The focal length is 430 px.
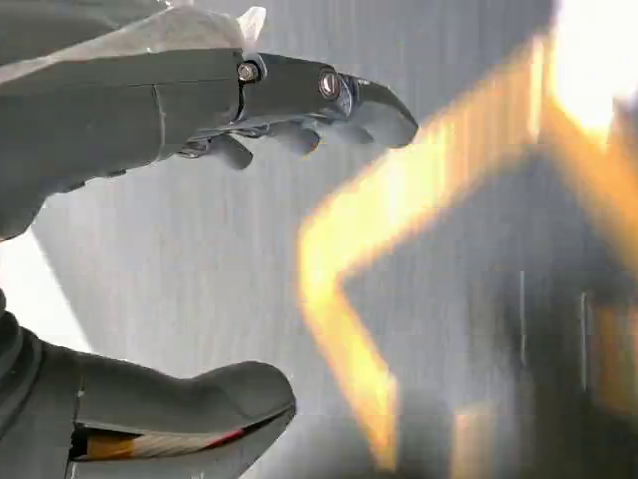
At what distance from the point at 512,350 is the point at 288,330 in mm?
386

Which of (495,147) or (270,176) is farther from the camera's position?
(270,176)

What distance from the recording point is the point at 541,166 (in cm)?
53.5

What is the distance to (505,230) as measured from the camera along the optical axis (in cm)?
58.0

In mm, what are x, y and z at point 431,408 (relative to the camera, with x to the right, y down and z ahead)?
(181, 276, 703)

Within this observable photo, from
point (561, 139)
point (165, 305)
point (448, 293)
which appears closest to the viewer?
point (561, 139)

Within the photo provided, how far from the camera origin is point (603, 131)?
49.3 centimetres

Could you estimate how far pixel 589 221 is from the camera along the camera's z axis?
530 mm

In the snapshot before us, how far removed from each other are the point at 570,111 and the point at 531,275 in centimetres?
20.7

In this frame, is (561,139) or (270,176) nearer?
(561,139)

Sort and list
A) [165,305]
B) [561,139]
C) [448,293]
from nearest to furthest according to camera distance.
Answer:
[561,139]
[448,293]
[165,305]

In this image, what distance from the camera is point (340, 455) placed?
2.709ft

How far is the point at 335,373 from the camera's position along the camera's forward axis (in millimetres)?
782

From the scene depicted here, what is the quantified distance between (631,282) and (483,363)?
21.9 cm

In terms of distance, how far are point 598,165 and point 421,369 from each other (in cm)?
38.8

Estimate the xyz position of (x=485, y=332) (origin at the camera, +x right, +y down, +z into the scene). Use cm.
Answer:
(23.9, 13.4, 62.6)

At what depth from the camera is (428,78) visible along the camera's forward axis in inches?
22.21

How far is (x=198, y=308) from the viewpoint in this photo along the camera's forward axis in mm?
918

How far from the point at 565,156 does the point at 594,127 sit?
41 mm

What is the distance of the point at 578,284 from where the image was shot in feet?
1.81

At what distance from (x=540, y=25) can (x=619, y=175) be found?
7.49 inches

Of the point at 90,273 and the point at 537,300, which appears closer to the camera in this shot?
the point at 537,300

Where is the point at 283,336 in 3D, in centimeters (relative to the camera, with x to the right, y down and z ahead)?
(-7.0, 18.8, 82.3)
